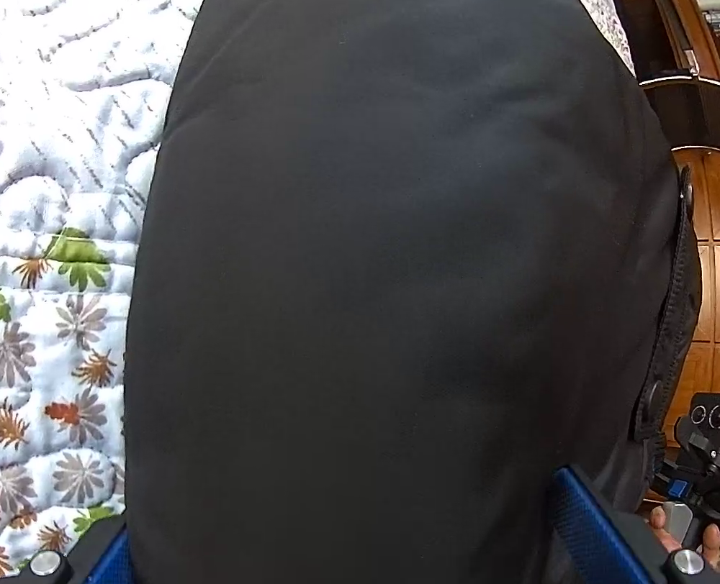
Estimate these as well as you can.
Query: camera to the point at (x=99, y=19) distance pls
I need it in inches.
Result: 7.1 in
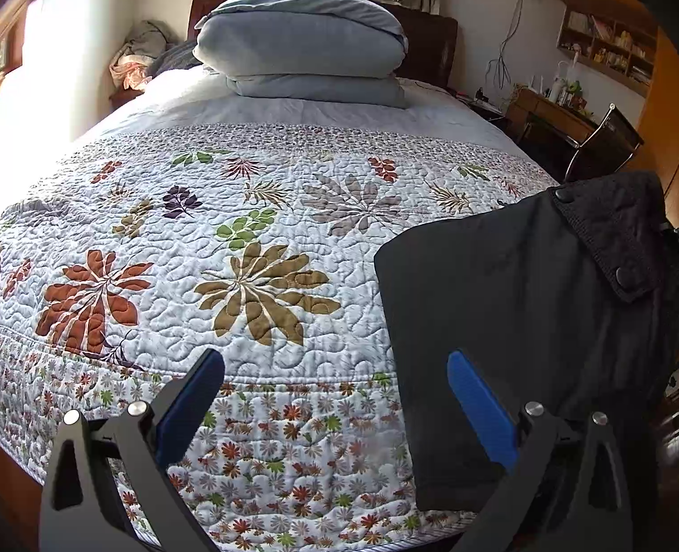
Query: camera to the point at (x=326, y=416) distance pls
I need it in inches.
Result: 8.1 in
